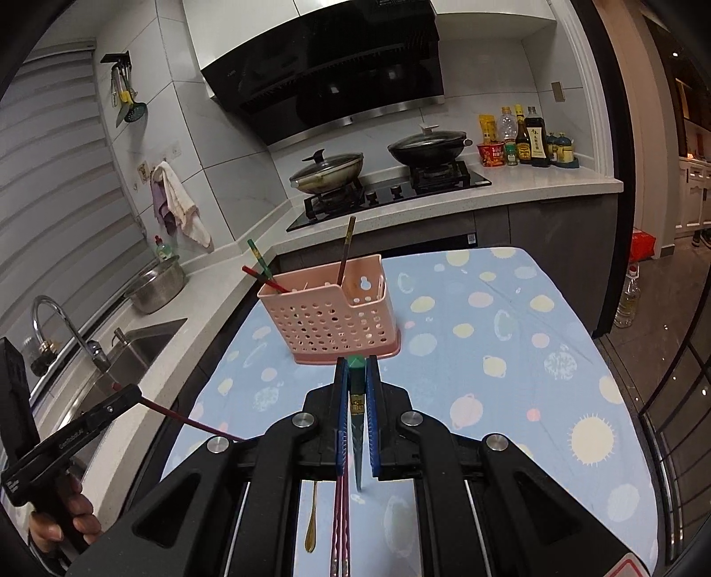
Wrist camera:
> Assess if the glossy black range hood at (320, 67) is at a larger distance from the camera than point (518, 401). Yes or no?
yes
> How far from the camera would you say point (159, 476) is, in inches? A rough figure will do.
12
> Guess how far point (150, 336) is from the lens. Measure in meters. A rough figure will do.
0.66
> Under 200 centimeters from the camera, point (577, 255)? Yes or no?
yes
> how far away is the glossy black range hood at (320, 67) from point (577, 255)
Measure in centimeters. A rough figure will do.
118
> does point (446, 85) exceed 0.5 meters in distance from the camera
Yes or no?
yes
